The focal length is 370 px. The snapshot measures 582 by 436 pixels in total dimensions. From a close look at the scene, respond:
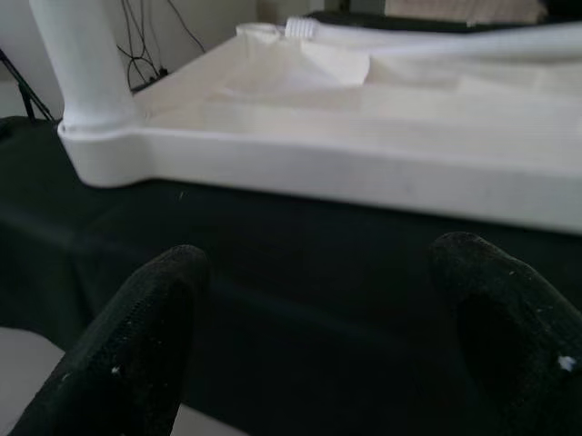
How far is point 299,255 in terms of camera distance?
0.187 metres

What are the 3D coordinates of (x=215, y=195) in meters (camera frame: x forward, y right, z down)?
(0.224, -0.046, -0.013)

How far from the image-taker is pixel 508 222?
0.198 meters

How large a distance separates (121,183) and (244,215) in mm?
93

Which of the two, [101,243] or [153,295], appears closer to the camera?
[153,295]

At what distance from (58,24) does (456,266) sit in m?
0.228

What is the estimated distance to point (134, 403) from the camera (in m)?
0.062

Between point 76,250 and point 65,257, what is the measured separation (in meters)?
0.013

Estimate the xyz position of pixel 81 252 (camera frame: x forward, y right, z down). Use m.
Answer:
(0.209, -0.118, 0.019)

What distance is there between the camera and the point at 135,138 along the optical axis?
230mm

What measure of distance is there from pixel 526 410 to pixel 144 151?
0.750 ft

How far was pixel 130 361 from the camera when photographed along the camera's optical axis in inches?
2.38

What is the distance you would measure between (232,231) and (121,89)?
0.384 feet

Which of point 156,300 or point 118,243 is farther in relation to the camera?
point 118,243

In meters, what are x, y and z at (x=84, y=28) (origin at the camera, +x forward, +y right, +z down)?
(0.201, -0.113, -0.103)

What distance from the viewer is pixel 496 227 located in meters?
0.201

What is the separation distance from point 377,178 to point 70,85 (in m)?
0.185

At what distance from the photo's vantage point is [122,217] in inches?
8.25

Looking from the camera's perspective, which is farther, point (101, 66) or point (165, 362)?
point (101, 66)

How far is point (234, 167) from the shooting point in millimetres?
220

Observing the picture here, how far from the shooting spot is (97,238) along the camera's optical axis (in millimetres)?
205
